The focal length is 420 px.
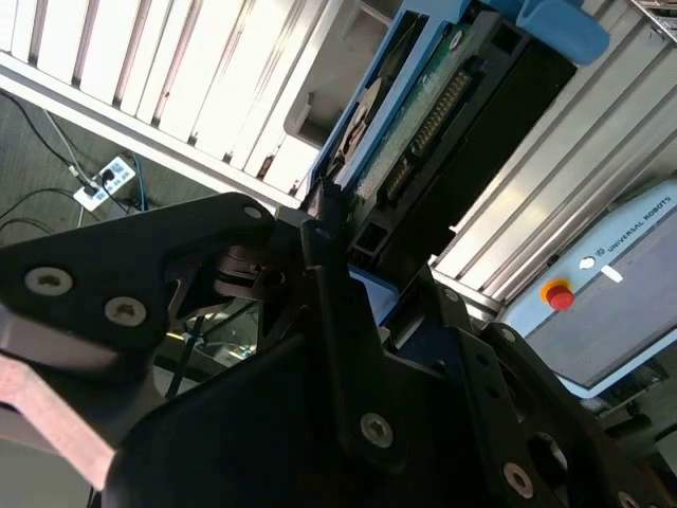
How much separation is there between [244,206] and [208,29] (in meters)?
0.35

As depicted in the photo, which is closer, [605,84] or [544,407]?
[544,407]

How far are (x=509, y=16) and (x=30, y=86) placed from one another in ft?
1.57

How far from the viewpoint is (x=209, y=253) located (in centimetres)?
9.6

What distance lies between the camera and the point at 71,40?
391 mm

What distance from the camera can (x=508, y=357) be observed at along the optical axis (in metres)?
0.11

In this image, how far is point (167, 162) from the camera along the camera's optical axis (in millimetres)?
455

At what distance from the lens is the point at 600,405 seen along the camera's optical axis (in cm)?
189.3

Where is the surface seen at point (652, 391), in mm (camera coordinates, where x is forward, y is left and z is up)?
(1841, -1401, -617)

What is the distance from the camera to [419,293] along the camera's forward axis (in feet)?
0.43

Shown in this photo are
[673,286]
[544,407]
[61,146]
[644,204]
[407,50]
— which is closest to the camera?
[544,407]

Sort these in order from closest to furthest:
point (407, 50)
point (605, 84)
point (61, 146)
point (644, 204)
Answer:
point (407, 50) → point (605, 84) → point (644, 204) → point (61, 146)

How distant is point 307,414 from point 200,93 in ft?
1.37

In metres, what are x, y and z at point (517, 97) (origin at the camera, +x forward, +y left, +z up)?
(0.098, -0.043, 0.036)

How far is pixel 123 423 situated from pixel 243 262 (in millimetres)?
52

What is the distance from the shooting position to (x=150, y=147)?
1.463 feet

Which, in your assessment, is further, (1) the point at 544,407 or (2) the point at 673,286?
(2) the point at 673,286

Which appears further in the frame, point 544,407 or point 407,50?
point 407,50

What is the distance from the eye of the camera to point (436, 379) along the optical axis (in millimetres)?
92

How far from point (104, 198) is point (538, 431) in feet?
4.95

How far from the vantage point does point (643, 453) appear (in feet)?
7.08

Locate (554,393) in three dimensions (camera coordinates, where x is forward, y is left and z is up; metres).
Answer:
(0.102, -0.054, -0.035)

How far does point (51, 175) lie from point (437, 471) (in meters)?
1.62
